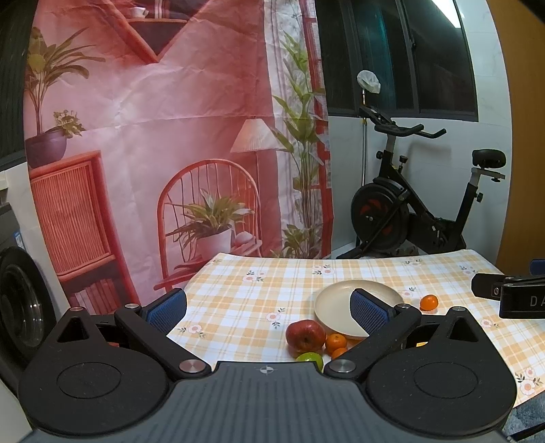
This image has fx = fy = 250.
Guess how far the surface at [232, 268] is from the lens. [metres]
0.746 m
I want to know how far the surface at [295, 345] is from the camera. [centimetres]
39.8 cm
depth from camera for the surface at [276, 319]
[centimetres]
51.5 cm
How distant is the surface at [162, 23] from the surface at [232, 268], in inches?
31.6 in
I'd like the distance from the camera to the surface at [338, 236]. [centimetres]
186.3 cm
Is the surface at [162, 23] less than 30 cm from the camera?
No
